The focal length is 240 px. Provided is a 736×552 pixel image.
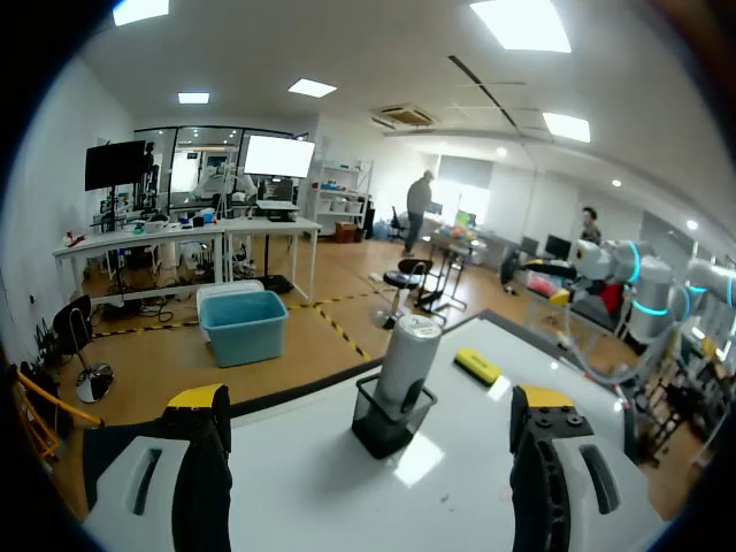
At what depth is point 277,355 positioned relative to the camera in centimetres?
145.7

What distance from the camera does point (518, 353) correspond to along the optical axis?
1.866 ft

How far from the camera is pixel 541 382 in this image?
1.502 ft

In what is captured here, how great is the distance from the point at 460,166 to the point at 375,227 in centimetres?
242.5

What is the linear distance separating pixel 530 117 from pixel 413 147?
3411 millimetres

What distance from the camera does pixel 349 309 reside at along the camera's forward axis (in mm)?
2266

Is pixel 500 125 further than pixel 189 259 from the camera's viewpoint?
Yes

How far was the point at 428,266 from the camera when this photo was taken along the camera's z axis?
1925 mm

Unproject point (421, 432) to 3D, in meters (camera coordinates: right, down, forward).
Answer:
(0.073, 0.228, 0.320)

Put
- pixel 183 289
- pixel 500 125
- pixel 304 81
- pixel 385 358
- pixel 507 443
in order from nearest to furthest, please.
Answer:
pixel 385 358, pixel 507 443, pixel 183 289, pixel 304 81, pixel 500 125

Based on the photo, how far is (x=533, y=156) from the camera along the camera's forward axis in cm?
325.6

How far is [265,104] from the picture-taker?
10.670ft

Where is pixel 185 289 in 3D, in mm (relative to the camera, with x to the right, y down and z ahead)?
(-1630, 39, 1656)

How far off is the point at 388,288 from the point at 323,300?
0.897 m

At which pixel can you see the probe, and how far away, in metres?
(411, 355), 0.224 metres

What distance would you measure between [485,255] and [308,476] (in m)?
5.517

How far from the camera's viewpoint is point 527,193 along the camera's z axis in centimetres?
385.8

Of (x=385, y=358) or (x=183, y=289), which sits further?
(x=183, y=289)
